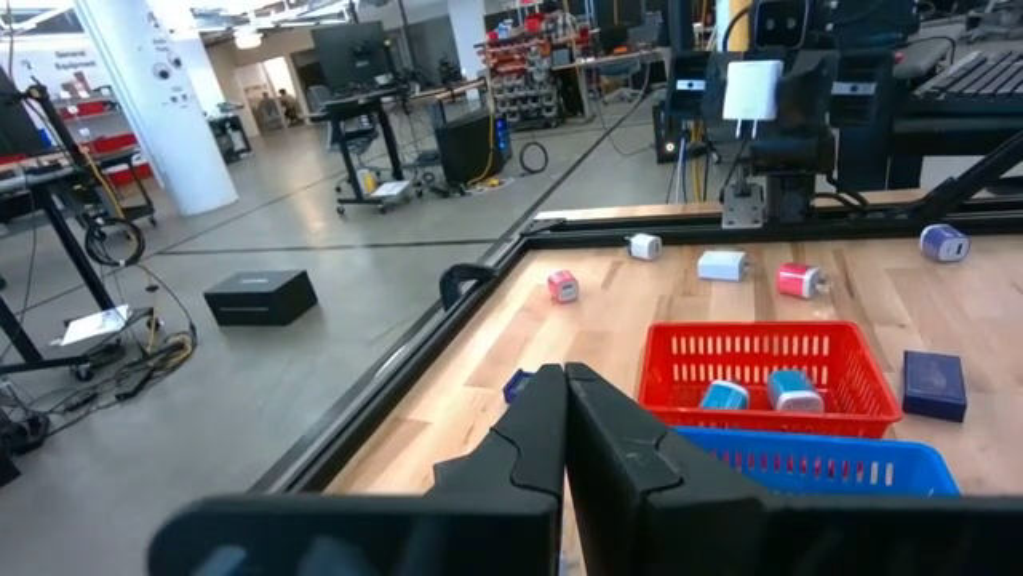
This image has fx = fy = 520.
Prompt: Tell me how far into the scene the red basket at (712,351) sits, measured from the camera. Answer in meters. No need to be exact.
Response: It's 0.43 m away.

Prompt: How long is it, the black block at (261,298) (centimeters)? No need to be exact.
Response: I make the black block at (261,298) about 62 cm.

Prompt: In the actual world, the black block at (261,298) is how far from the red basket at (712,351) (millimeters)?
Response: Approximately 2750 mm.

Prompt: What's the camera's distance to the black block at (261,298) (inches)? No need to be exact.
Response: Roughly 107 in.

